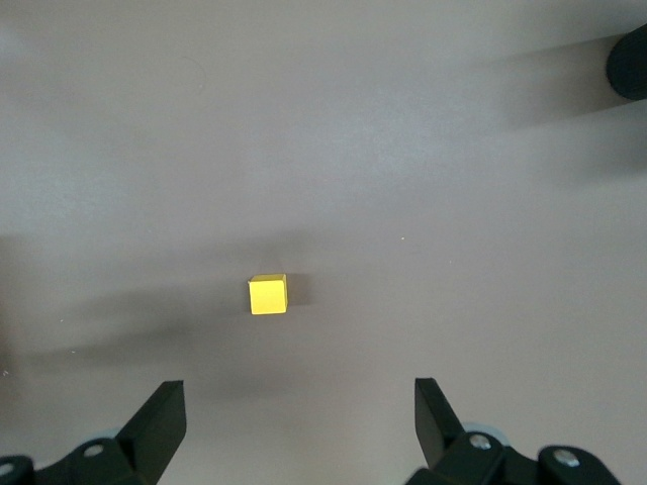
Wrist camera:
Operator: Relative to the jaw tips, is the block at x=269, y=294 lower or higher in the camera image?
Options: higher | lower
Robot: higher
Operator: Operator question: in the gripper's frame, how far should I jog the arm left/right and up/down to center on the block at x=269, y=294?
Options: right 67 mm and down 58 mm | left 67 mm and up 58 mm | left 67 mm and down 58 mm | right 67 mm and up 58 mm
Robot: left 67 mm and down 58 mm
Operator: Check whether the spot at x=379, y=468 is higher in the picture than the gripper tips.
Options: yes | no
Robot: no
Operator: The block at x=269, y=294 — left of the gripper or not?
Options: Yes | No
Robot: Yes
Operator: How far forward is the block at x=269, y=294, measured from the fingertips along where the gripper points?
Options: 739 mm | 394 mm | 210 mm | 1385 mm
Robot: 394 mm
